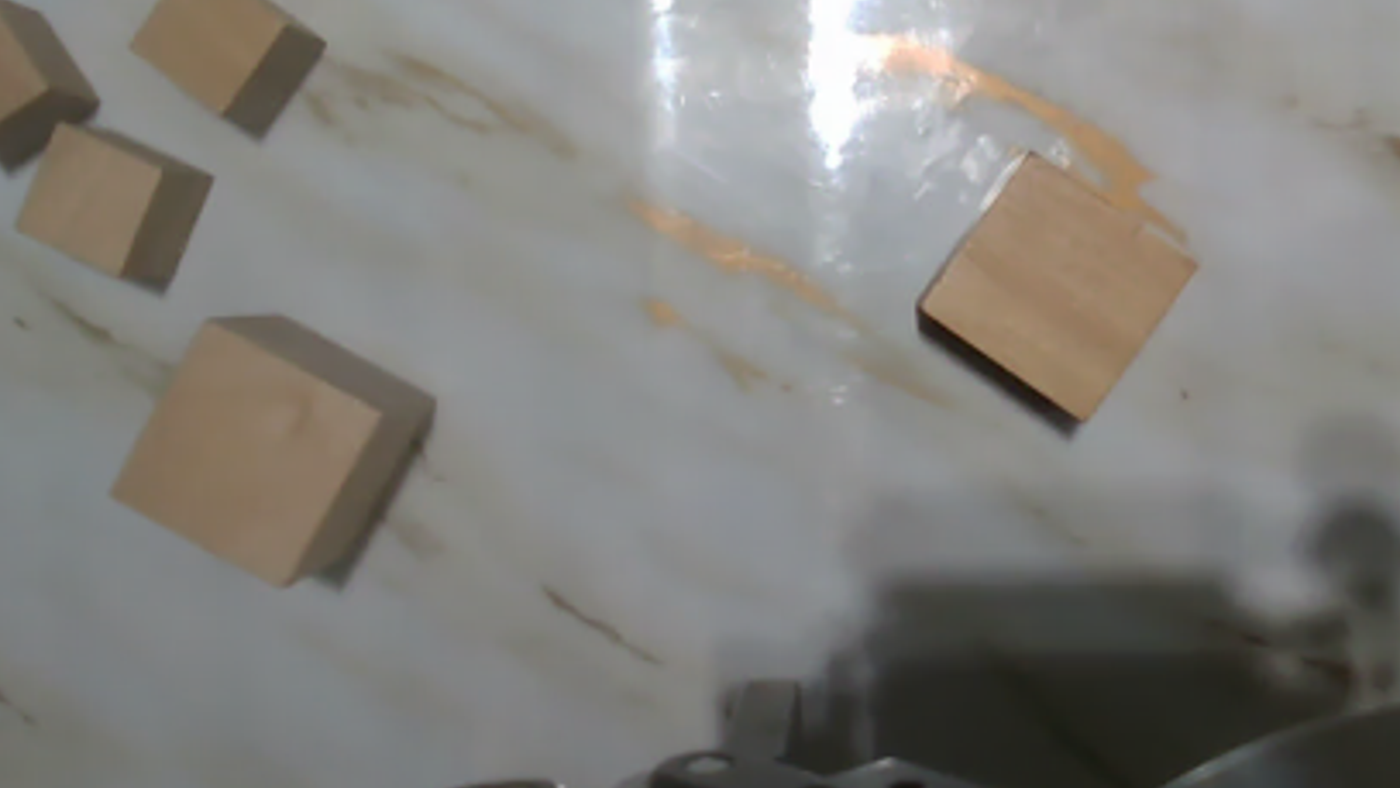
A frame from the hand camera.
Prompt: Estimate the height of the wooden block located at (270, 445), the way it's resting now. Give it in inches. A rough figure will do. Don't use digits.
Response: two inches

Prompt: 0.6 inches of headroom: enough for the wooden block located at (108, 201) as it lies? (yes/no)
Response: no

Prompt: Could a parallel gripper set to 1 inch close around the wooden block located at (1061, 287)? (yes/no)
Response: no

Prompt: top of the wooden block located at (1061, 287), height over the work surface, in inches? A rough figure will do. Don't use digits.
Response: two inches

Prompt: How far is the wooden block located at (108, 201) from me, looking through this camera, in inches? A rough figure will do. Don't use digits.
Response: sixteen inches

